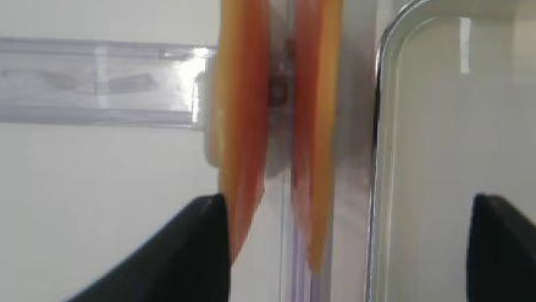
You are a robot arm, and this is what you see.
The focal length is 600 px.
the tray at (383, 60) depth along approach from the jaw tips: 12.8 centimetres.
